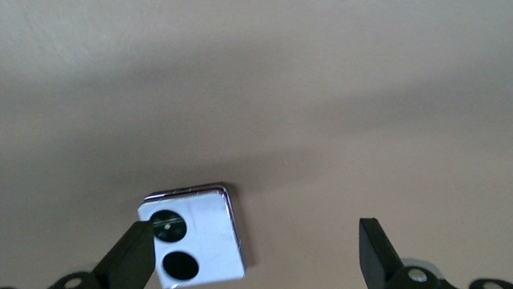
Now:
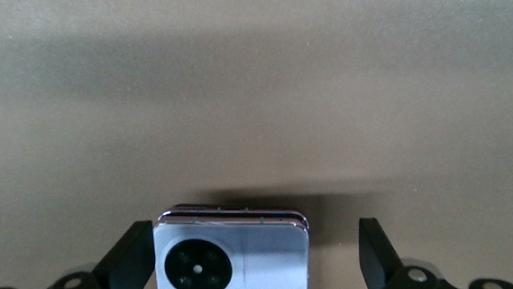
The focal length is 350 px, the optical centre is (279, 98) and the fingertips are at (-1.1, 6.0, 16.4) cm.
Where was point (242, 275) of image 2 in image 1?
[192, 224]
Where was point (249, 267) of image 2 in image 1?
[195, 220]
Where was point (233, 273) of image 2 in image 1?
[187, 224]
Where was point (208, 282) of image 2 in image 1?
[175, 233]
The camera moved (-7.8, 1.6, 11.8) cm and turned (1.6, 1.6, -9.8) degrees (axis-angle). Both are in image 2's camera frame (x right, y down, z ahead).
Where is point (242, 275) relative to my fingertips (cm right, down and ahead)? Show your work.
Match in image 1: (192, 224)
Lens distortion: small
Without the rotation = (192, 224) rotated by (-1.6, -1.6, 9.8) degrees = (159, 218)
Parallax in x = 159 - 242 = -83 px
Pixels from centre = 159 - 279 = -120 px
Depth = (focal length * move right - pixels from centre * move ahead) / parallax = (350 * (-7.8) - (-120) * 11.8) / (-83) = (-2730 - (-1416)) / (-83) = -1314 / (-83) = 15.8 cm
Right of the camera = (x - centre x) * depth / focal length = (242 - 279) * 15.8 / 350 = -1.7 cm
Down from the camera = (y - centre y) * depth / focal length = (275 - 98) * 15.8 / 350 = 8.0 cm
From the fingertips = (right, down, depth) - fingertips = (-1.7, 8.0, 15.8) - (-1.1, 6.0, 16.4) = (-0.6, 2.0, -0.6) cm
Between the fingers? no
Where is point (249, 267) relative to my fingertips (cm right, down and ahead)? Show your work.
Match in image 1: (195, 220)
Lens distortion: small
Without the rotation = (195, 220) rotated by (-1.6, -1.6, 9.8) degrees = (163, 215)
Parallax in x = 163 - 249 = -86 px
Pixels from centre = 163 - 279 = -116 px
Depth = (focal length * move right - pixels from centre * move ahead) / parallax = (350 * (-7.8) - (-116) * 11.8) / (-86) = (-2730 - (-1368.8)) / (-86) = -1361.2 / (-86) = 15.8 cm
Right of the camera = (x - centre x) * depth / focal length = (249 - 279) * 15.8 / 350 = -1.4 cm
Down from the camera = (y - centre y) * depth / focal length = (267 - 98) * 15.8 / 350 = 7.6 cm
From the fingertips = (right, down, depth) - fingertips = (-1.4, 7.6, 15.8) - (-1.1, 6.0, 16.4) = (-0.3, 1.6, -0.6) cm
Between the fingers? maybe
